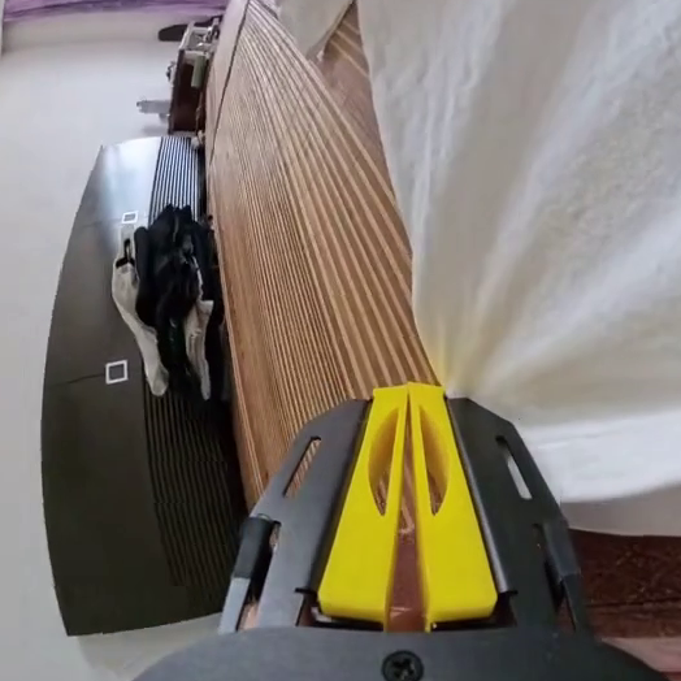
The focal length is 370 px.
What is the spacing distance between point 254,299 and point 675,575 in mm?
571

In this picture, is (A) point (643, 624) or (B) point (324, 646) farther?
(A) point (643, 624)

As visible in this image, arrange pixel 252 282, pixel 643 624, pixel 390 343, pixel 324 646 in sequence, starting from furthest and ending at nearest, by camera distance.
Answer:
pixel 252 282 → pixel 390 343 → pixel 643 624 → pixel 324 646

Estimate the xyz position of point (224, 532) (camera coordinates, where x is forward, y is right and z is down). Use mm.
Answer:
(981, -366, 554)

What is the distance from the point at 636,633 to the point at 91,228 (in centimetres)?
202.8

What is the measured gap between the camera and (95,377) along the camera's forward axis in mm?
1154

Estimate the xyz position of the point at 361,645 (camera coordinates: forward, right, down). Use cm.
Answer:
(4.5, 0.2, 4.7)

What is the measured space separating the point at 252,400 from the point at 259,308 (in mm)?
165

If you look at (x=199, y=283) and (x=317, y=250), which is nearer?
(x=317, y=250)

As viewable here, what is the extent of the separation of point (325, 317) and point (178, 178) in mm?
1888

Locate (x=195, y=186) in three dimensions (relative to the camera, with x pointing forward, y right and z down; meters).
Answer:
(1.772, -0.757, -0.796)

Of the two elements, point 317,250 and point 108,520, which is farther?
point 108,520

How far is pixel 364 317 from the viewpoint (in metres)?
0.261

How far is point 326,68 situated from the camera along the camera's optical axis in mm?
329

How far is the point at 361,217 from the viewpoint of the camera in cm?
26.4

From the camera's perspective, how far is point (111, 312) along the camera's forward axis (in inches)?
51.16

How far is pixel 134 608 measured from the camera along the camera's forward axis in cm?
80.9

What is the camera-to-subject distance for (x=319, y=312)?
338 mm

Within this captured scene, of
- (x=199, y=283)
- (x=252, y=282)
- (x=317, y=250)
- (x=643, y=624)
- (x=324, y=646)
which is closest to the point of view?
(x=324, y=646)

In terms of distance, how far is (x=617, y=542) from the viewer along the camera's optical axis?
0.093m

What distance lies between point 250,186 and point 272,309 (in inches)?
10.32

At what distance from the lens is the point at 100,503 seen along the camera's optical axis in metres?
0.951

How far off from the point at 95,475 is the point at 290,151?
111.7 cm
